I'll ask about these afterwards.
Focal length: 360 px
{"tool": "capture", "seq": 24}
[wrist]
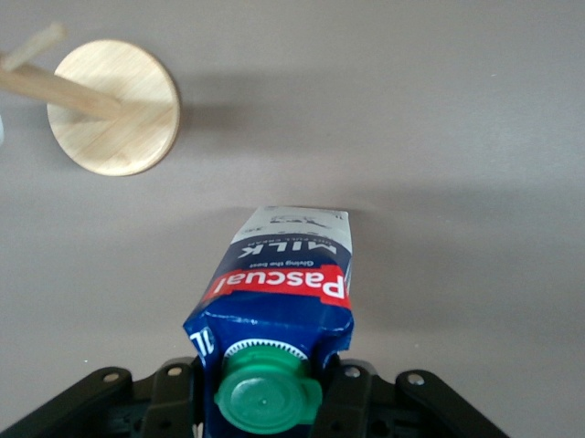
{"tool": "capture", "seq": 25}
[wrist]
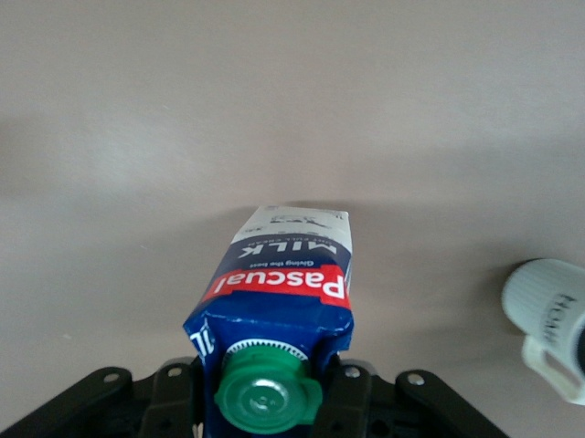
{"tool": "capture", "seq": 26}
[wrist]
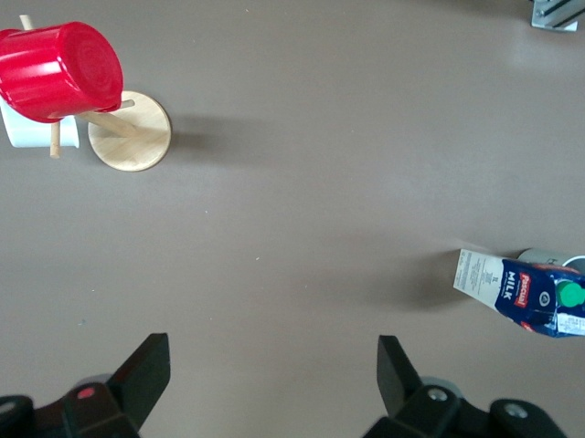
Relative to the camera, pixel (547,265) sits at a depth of 46.2 centimetres.
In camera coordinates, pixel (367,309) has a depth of 61.6 centimetres.
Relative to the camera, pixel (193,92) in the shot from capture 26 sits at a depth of 56.7 centimetres.
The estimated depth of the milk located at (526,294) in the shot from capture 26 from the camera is 46.6 centimetres.
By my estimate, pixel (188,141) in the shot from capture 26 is 57.3 centimetres from the camera.
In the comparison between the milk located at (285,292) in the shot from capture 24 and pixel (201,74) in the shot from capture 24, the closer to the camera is the milk located at (285,292) in the shot from capture 24.
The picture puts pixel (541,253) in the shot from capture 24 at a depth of 34.7 centimetres.
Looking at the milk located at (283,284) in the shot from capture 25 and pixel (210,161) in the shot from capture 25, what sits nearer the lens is the milk located at (283,284) in the shot from capture 25.
